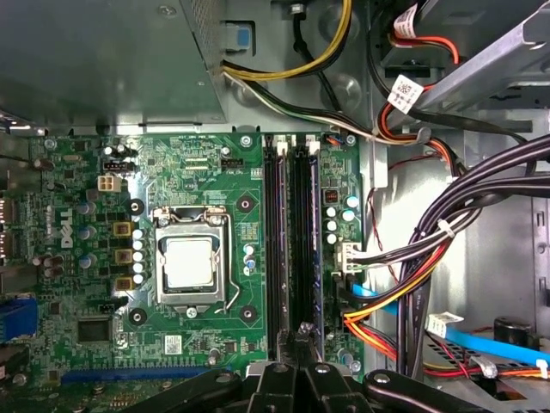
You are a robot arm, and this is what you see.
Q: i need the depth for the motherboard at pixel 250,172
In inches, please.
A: In this image, the depth of the motherboard at pixel 250,172 is roughly 9.3in.
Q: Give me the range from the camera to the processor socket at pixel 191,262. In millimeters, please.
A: From the lens, the processor socket at pixel 191,262 is about 228mm away.
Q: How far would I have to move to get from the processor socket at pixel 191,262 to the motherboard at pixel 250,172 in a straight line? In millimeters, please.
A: The processor socket at pixel 191,262 and the motherboard at pixel 250,172 are 73mm apart.
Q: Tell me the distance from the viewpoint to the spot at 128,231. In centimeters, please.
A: Relative to the camera, the spot at 128,231 sits at a depth of 22.4cm.
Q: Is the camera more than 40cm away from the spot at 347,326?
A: No.
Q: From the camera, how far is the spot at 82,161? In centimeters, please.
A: The spot at 82,161 sits 23.1cm from the camera.
